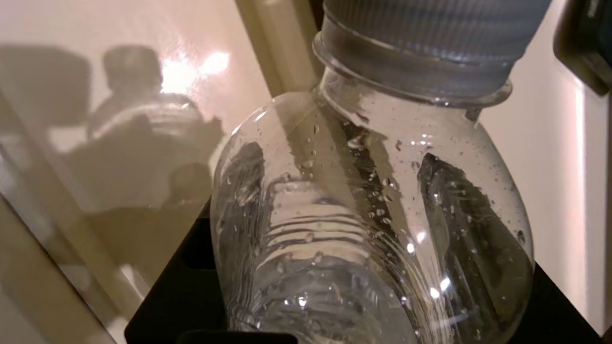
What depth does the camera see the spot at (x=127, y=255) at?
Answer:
About 26.8cm
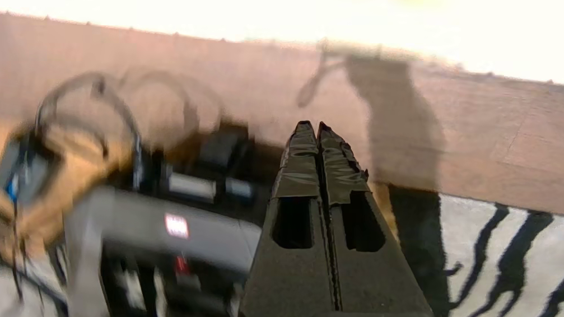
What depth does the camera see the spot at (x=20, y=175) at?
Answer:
About 79.7cm
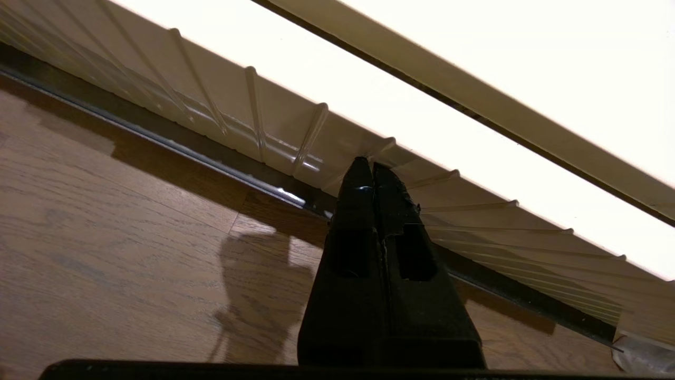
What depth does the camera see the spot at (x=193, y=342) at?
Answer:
About 46.7cm
